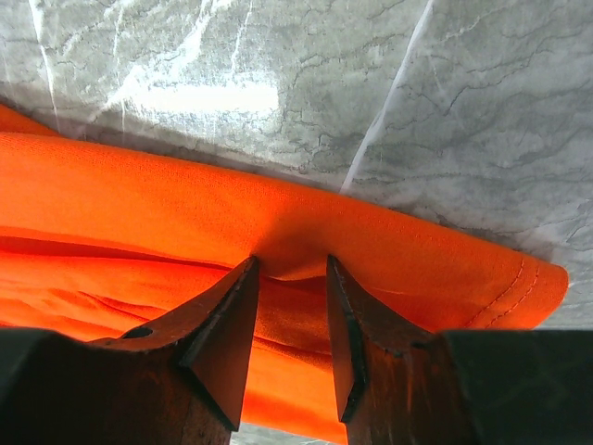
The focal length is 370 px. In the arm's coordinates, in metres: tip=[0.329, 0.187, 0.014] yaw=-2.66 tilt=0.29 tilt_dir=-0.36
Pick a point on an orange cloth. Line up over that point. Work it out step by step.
Orange cloth: pixel (114, 234)
Going straight down, the gripper lands at: (290, 265)
Gap right in the picture ≈ -0.073 m
Gap up in the picture ≈ 0.010 m
Picture right, in the arm's axes = (cos(yaw), sin(yaw)) = (cos(-2.66), sin(-2.66)) = (-0.886, -0.463)
Picture up, in the arm's axes = (-sin(yaw), cos(yaw)) = (0.463, -0.886)
Move = gap right × picture right + gap up × picture up = -0.073 × (-0.886, -0.463) + 0.010 × (0.463, -0.886) = (0.069, 0.025) m
Goal = tip + move = (0.329, 0.187) + (0.069, 0.025) = (0.398, 0.212) m
Length of the move = √(0.069² + 0.025²) = 0.073 m
Already lined up (within 0.02 m)? 0.073 ≥ 0.02, so no
